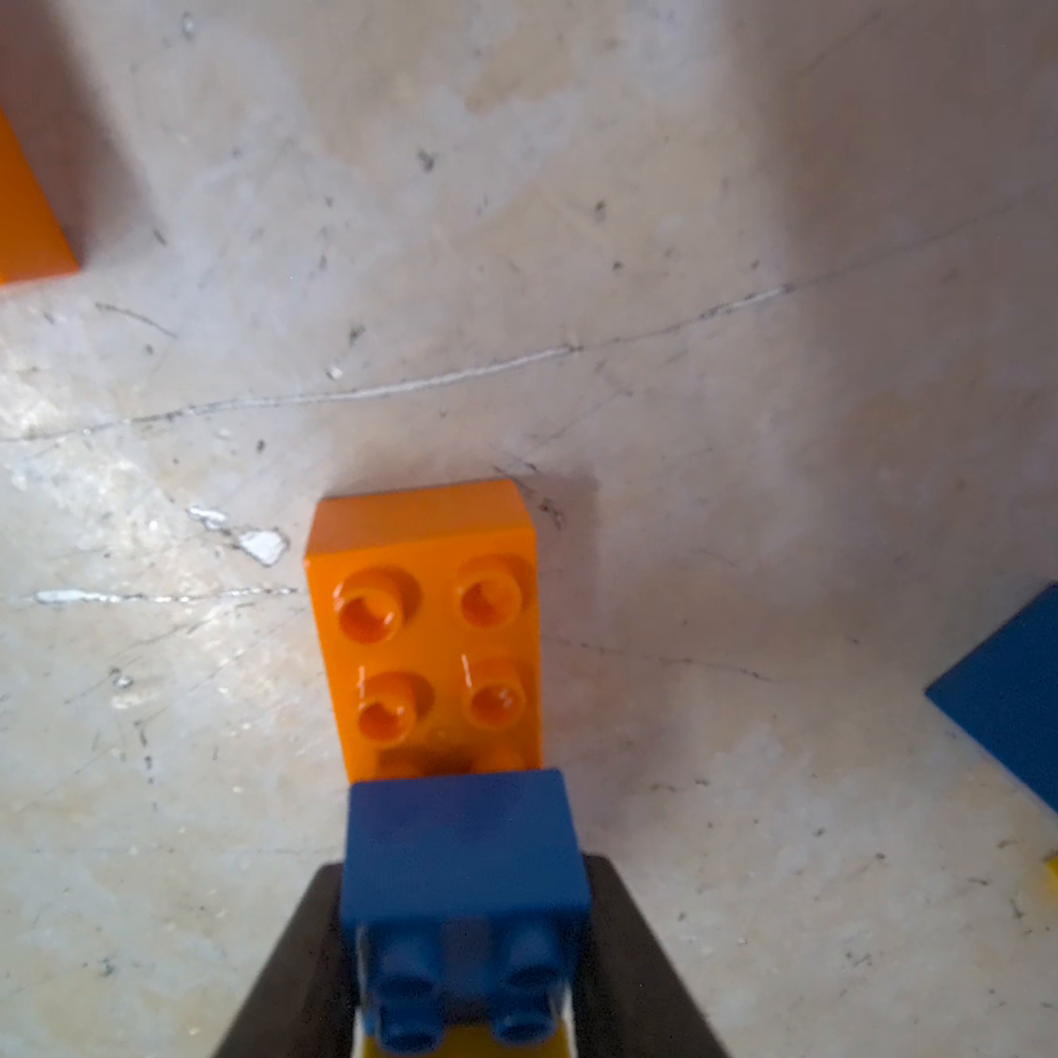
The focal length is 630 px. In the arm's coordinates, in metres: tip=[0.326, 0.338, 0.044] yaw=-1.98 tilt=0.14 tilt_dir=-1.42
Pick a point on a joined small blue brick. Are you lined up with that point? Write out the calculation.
Joined small blue brick: at (466, 882)
Where the gripper would land: (461, 914)
Gap right in the image ≈ -0.001 m
Gap up in the image ≈ 0.017 m
Image right, in the arm's axes = (cos(yaw), sin(yaw)) = (cos(-1.98), sin(-1.98)) = (-0.398, -0.917)
Image up, in the arm's axes = (-sin(yaw), cos(yaw)) = (0.917, -0.398)
Move = gap right * image right + gap up * image up = -0.001 * (-0.398, -0.917) + 0.017 * (0.917, -0.398) = (0.016, -0.006) m
Target = tip + move = (0.326, 0.338) + (0.016, -0.006) = (0.342, 0.332) m
Length of the move = sqrt(0.016^2 + (-0.006)^2) = 0.017 m
Lined up (within 0.02 m)? 0.017 < 0.02, so yes
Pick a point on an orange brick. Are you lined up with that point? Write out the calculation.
Orange brick: at (423, 561)
Where the gripper would land: (461, 914)
Gap right in the image ≈ -0.005 m
Gap up in the image ≈ 0.049 m
Image right, in the arm's axes = (cos(yaw), sin(yaw)) = (cos(-1.98), sin(-1.98)) = (-0.398, -0.917)
Image up, in the arm's axes = (-sin(yaw), cos(yaw)) = (0.917, -0.398)
Move = gap right * image right + gap up * image up = -0.005 * (-0.398, -0.917) + 0.049 * (0.917, -0.398) = (0.047, -0.015) m
Target = tip + move = (0.326, 0.338) + (0.047, -0.015) = (0.373, 0.323) m
Length of the move = sqrt(0.047^2 + (-0.015)^2) = 0.049 m
Lined up (within 0.02 m)? 0.049 >= 0.02, so no
